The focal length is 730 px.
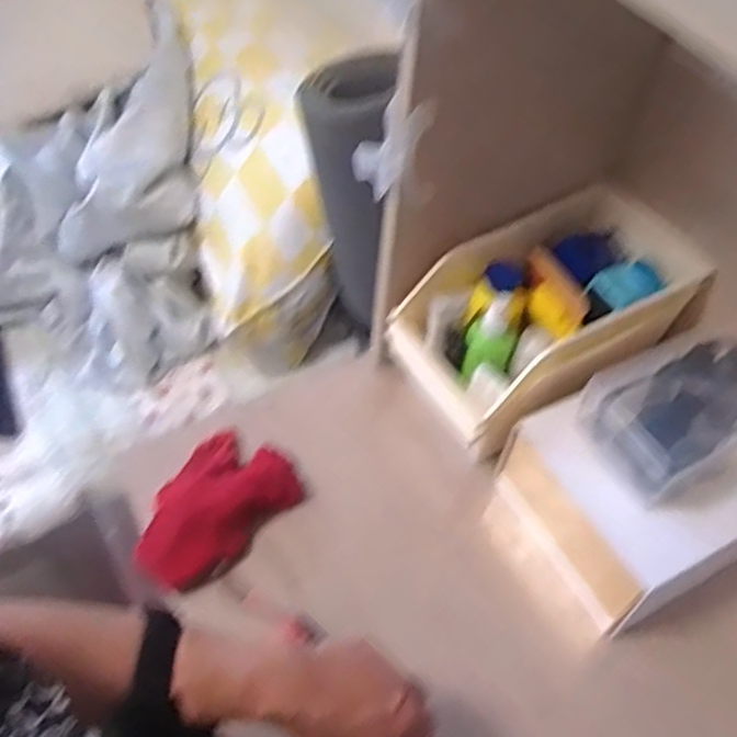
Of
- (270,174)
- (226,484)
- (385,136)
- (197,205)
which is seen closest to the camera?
(385,136)

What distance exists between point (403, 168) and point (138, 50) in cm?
93.2

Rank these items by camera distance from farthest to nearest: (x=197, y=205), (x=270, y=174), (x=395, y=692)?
(x=197, y=205) → (x=270, y=174) → (x=395, y=692)

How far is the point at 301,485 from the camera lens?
2.356ft

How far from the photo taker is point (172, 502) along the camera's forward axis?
671 mm

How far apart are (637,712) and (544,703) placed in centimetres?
7.6

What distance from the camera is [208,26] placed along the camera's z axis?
48.59 inches

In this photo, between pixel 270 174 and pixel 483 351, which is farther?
pixel 270 174

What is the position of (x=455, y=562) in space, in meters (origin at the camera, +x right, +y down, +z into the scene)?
(0.085, 0.190, 0.717)

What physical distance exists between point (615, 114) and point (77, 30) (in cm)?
106.1

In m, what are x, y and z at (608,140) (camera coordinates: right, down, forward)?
(0.242, -0.230, 0.739)

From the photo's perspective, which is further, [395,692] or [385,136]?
[385,136]

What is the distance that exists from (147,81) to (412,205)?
72.7 centimetres

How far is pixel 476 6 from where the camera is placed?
54.2 centimetres

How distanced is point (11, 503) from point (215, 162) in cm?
57.5

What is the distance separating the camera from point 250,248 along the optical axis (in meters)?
1.053

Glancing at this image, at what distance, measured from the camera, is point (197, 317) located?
1191 millimetres

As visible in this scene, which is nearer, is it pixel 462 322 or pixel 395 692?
pixel 395 692

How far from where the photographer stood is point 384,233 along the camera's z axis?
67.0cm

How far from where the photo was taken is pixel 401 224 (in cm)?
66.8

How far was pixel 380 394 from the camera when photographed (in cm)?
80.3

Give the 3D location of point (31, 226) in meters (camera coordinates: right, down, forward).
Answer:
(-0.538, -0.227, 1.168)

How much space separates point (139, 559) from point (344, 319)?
67.5cm
